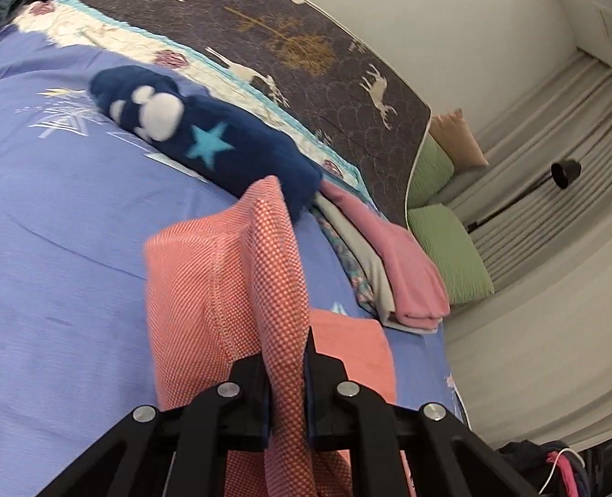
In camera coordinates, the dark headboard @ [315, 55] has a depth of 87cm.
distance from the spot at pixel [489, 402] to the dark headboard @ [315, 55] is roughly 157cm
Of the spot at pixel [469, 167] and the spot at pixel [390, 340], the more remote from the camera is the spot at pixel [469, 167].
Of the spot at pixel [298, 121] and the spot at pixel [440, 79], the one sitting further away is the spot at pixel [440, 79].
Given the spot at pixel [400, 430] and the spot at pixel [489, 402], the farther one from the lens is the spot at pixel [489, 402].
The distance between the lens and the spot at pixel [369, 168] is 103cm.
